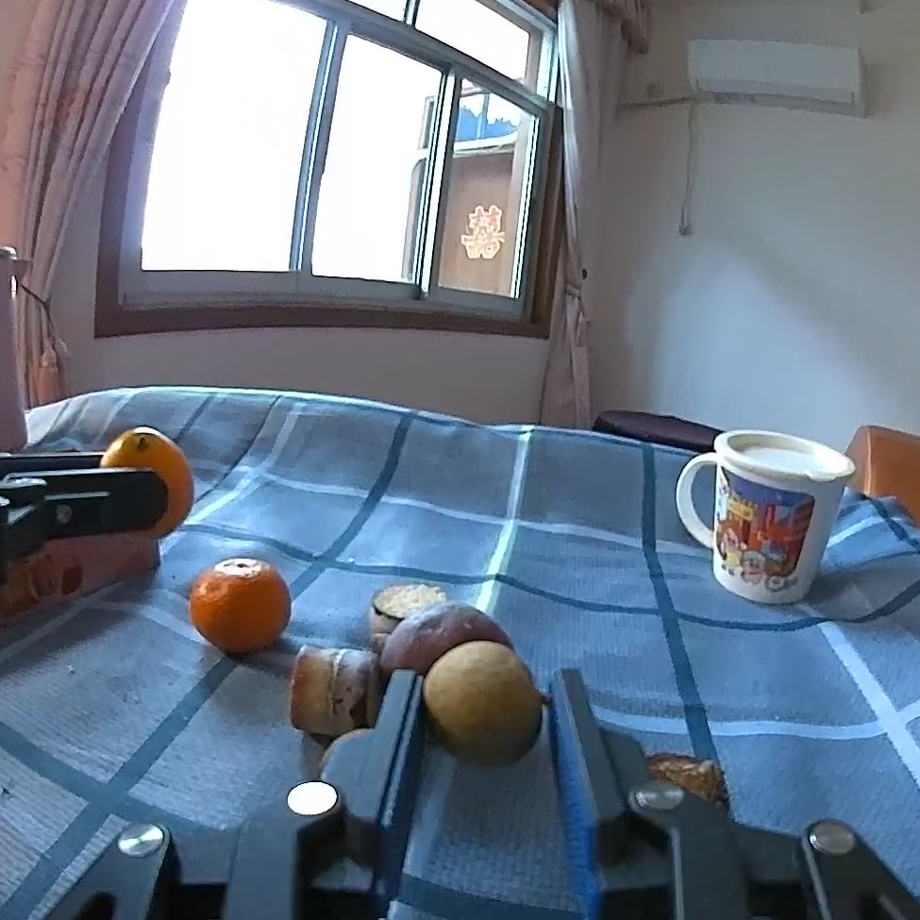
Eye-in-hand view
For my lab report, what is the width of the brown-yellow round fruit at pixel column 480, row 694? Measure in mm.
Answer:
Maybe 21 mm.
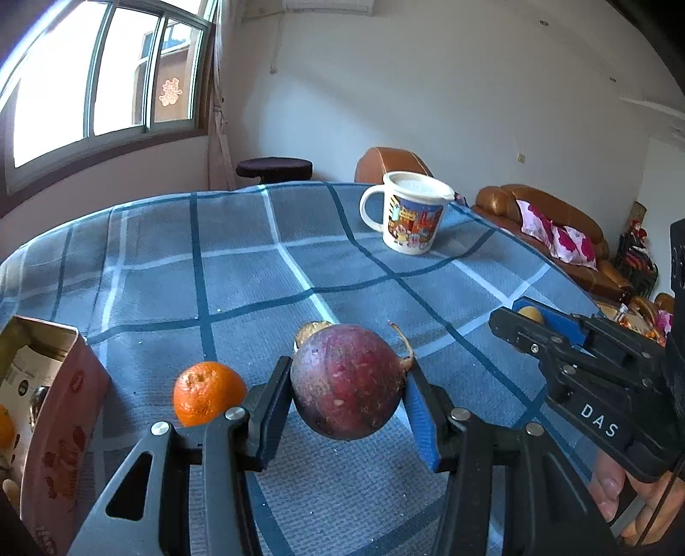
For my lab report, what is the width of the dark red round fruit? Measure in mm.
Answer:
Maybe 44 mm.
